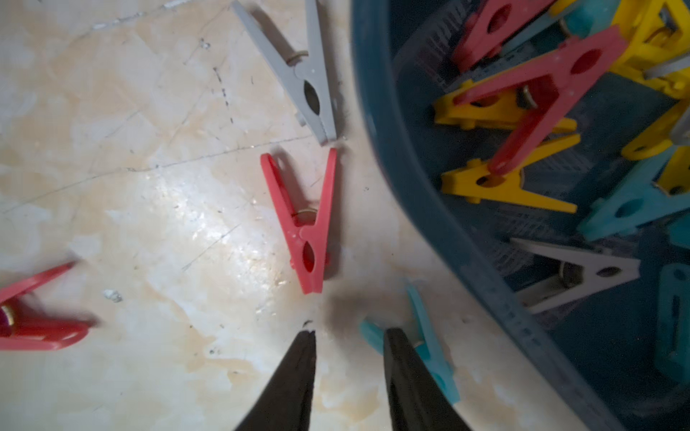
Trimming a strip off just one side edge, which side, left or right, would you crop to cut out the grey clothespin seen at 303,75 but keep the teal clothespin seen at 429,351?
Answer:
Left
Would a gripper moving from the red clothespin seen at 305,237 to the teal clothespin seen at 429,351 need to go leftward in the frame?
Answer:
No
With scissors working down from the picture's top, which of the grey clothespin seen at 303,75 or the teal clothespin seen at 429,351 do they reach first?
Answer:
The grey clothespin
